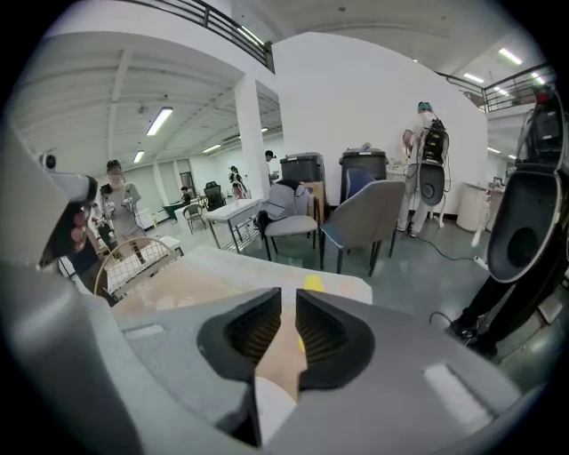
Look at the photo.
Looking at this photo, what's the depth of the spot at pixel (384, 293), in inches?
32 in
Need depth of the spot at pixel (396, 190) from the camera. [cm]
53 cm
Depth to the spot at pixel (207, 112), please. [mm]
2076 mm
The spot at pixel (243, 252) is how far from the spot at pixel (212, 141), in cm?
471 cm
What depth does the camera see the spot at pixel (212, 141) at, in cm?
407 cm
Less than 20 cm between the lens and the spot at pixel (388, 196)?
no
